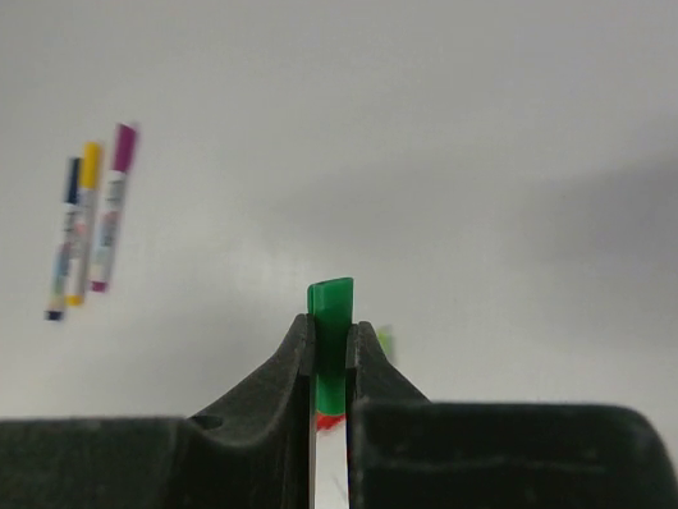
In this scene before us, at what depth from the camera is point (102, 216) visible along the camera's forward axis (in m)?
0.423

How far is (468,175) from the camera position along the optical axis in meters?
0.292

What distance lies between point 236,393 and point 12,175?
0.513m

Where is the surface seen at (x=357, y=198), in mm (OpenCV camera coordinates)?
(12, -35, 321)

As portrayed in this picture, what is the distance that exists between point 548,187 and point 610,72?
0.237 ft

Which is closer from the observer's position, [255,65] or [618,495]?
[618,495]

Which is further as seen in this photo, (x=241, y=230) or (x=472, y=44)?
(x=241, y=230)

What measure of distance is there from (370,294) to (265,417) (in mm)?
227

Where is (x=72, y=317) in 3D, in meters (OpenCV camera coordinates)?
(-0.215, 0.051, 0.412)

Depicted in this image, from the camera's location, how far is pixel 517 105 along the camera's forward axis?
28.9cm

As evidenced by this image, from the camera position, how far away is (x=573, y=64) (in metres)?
0.280

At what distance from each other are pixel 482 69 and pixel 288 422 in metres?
0.283

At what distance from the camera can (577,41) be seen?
282mm

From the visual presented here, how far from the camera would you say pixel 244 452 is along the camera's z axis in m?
0.044

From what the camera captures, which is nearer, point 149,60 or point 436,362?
point 436,362

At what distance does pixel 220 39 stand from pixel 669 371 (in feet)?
1.266

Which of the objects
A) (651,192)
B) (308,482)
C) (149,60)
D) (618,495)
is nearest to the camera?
(618,495)

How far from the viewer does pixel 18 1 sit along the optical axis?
0.568m

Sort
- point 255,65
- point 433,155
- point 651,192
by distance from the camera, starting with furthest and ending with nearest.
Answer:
point 255,65 → point 433,155 → point 651,192

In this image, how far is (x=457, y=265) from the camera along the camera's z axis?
11.11 inches

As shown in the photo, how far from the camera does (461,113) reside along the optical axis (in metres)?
0.304

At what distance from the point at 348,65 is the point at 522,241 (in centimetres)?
17.3

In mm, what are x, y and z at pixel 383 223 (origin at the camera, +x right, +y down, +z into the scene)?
(27, -19, 309)
